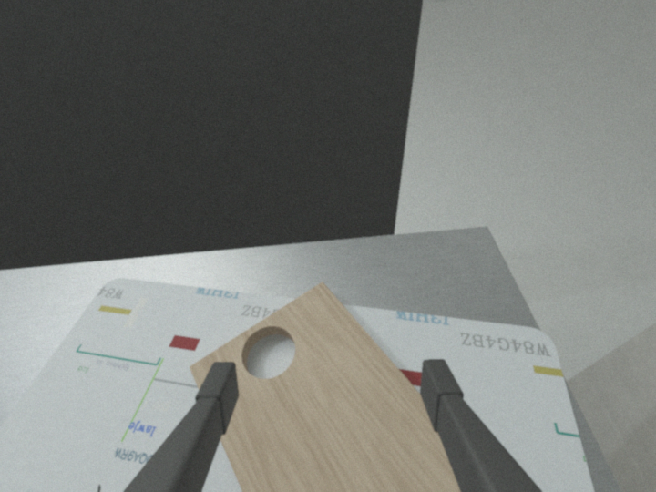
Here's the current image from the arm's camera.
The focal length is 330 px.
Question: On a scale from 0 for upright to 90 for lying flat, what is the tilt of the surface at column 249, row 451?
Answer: Around 90 degrees

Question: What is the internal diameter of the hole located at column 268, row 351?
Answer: Around 1.5 inches

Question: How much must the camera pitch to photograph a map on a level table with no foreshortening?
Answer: Around 40 degrees

